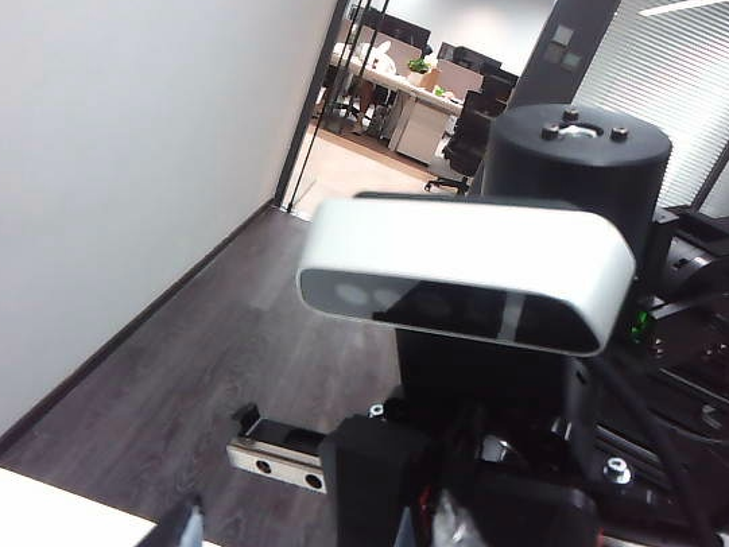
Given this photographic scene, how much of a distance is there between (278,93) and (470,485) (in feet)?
7.881

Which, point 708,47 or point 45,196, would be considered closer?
point 45,196

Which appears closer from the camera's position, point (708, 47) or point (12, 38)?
point (12, 38)

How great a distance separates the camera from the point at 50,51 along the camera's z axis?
1.026m

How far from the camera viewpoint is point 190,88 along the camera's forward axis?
1.620m

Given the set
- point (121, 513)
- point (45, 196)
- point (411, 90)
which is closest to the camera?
point (121, 513)

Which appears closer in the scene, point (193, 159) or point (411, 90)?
point (193, 159)

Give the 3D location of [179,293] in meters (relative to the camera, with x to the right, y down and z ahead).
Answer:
(-0.717, 0.076, 2.398)

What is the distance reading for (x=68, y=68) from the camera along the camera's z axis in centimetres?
108.9

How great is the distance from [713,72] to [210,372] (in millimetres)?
1936

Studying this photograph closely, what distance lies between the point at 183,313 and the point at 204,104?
2.800 ft

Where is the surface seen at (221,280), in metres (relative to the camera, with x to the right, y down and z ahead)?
(-0.605, 0.031, 2.605)

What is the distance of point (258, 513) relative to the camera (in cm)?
158.8

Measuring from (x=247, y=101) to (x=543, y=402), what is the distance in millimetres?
2080

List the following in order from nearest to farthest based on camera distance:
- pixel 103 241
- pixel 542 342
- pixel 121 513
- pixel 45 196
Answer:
pixel 542 342 < pixel 121 513 < pixel 45 196 < pixel 103 241

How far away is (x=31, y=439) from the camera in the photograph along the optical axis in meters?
1.541

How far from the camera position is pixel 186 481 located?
1.602 metres

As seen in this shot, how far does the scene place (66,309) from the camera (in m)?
1.478

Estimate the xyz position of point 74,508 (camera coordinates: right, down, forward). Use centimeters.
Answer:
(-27.1, 22.0, 58.2)

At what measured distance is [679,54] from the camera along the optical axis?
2020 mm

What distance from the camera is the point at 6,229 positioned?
3.648 ft

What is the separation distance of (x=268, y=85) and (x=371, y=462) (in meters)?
2.240

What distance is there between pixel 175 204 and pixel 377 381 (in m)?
1.005
